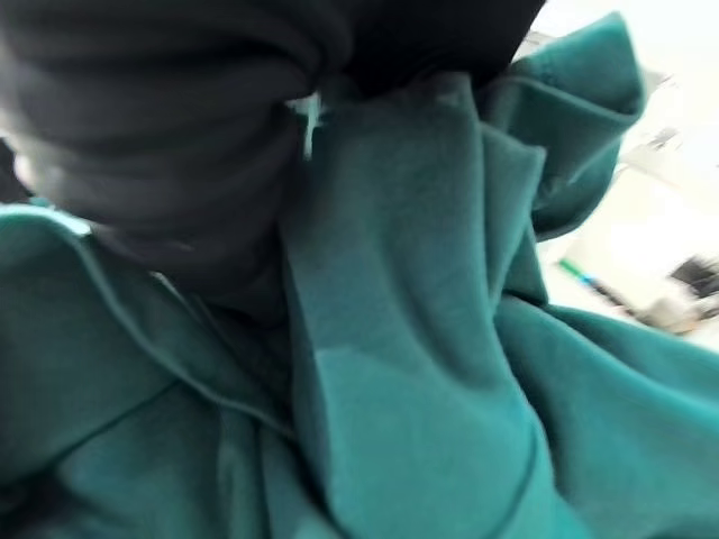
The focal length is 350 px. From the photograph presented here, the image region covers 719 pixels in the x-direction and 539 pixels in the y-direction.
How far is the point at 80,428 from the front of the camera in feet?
0.25

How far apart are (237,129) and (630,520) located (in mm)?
114

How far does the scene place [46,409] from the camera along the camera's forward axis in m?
0.08

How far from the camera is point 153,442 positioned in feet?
0.25

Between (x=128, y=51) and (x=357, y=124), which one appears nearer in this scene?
(x=128, y=51)

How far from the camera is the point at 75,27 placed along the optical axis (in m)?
0.04

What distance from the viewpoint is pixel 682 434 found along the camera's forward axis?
79mm

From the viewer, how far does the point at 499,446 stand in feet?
0.22

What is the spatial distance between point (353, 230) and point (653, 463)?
3.41 inches

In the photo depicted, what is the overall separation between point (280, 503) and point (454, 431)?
37 mm

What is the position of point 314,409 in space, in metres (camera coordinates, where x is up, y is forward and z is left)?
(-0.025, 0.071, 0.005)

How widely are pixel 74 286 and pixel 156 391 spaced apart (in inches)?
1.20

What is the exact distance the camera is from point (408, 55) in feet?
0.21

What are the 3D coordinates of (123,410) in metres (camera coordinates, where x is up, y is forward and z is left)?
(-0.028, 0.079, 0.049)

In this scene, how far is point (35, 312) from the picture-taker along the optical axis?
0.258 feet

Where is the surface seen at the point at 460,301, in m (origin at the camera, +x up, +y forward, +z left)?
(-0.003, 0.069, -0.023)

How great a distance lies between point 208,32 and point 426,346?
60mm

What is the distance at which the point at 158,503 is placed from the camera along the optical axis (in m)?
0.07

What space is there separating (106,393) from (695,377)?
145mm
